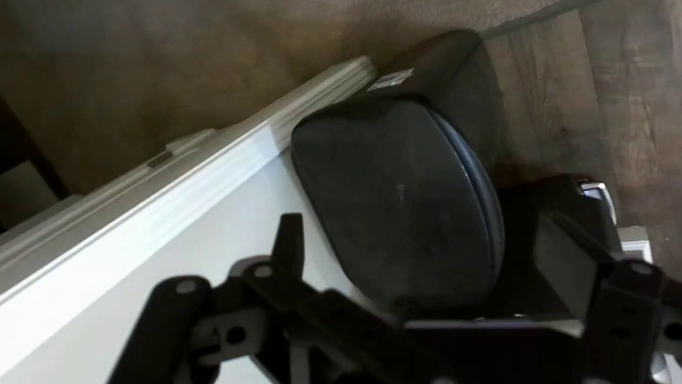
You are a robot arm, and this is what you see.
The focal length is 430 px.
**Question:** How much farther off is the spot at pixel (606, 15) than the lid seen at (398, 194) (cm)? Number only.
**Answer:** 35.9

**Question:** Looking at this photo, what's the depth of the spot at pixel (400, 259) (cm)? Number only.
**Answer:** 70.7

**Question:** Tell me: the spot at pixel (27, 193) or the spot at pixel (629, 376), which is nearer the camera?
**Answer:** spot at pixel (629, 376)

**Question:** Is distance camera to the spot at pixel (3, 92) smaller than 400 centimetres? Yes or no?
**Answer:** yes

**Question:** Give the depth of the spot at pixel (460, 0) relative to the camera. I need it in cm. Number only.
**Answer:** 110.2

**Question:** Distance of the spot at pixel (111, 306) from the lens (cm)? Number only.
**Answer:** 53.1

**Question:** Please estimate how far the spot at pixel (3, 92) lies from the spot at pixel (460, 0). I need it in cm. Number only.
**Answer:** 217.4

